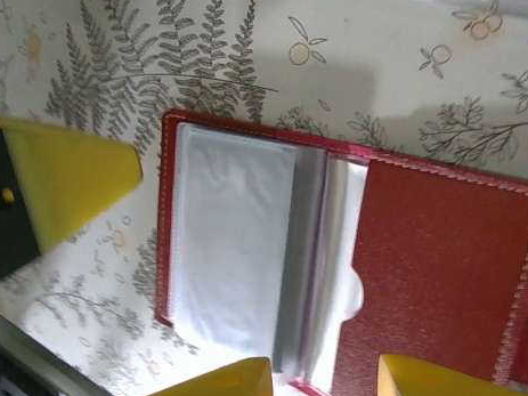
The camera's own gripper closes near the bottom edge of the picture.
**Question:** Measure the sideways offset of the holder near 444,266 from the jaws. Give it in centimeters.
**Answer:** Approximately 3.8 centimeters right.

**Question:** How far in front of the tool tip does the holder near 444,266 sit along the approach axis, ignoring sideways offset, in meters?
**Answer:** 0.048 meters in the pointing direction.

